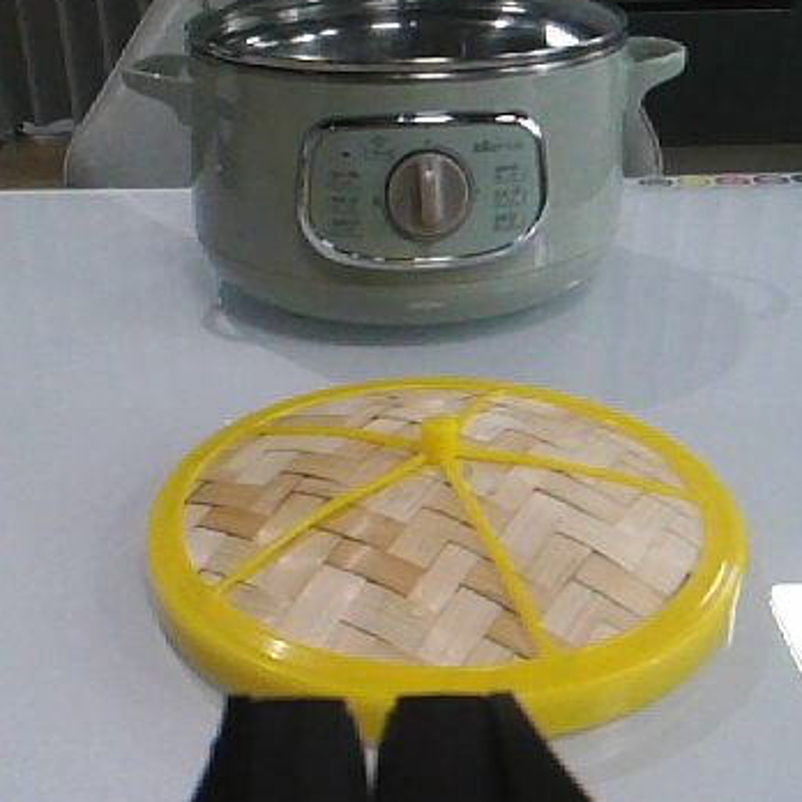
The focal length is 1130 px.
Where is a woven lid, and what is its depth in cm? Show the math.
Position in the image: (374, 545)
Edges: (150, 563), (743, 549)
Span in the image = √((743 - 150)² + (563 - 549)²) = 593 px
Actual span ≈ 21.0 cm
Distance from the camera = focal length · actual span / span in the image = 1130 · 21.0 / 593 = 40.0 cm
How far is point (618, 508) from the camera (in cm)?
40.9
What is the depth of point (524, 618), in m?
0.363
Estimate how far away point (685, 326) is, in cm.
62.6
